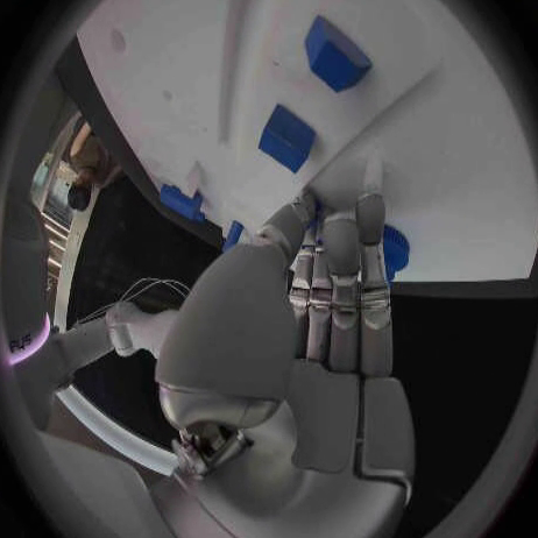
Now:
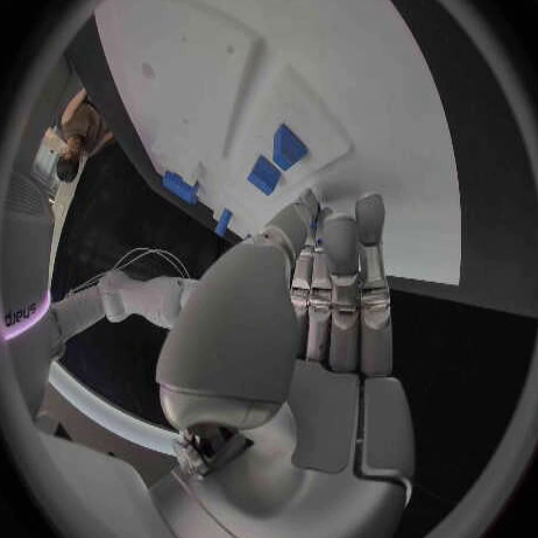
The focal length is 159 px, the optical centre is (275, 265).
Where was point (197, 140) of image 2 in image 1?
[187, 122]
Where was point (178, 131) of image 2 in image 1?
[163, 117]
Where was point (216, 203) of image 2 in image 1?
[224, 217]
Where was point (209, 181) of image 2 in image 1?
[212, 187]
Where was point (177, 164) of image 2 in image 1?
[173, 172]
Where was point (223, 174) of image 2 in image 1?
[226, 171]
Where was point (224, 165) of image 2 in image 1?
[226, 156]
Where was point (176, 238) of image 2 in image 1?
[190, 265]
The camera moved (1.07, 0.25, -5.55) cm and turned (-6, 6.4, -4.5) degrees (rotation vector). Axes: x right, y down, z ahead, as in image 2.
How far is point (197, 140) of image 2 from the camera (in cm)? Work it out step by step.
Same point in image 1: (187, 122)
Lens distortion: too large to triangulate
Estimated depth: about 12.4 cm
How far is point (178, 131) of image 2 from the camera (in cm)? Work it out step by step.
Same point in image 1: (163, 117)
Lens distortion: too large to triangulate
Estimated depth: about 11.8 cm
